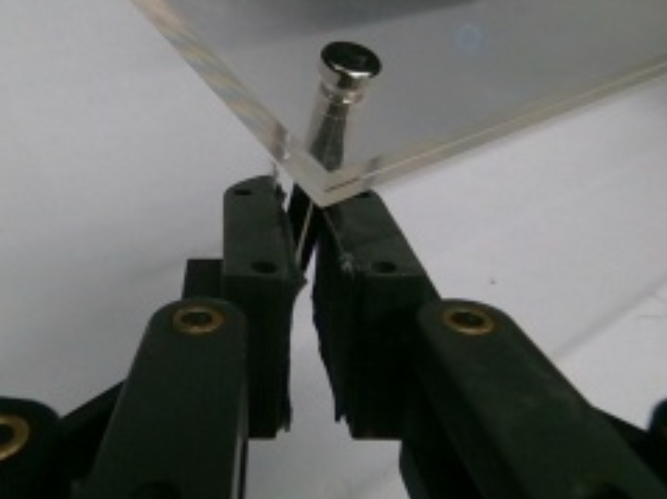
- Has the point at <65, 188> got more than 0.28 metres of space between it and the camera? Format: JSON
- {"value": false}
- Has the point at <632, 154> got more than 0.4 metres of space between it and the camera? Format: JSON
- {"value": false}
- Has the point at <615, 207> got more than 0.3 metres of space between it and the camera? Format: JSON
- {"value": false}
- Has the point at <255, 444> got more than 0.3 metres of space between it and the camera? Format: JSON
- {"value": false}
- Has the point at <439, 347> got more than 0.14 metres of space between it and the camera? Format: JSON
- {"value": false}
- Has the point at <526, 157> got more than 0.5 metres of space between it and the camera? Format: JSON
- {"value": false}
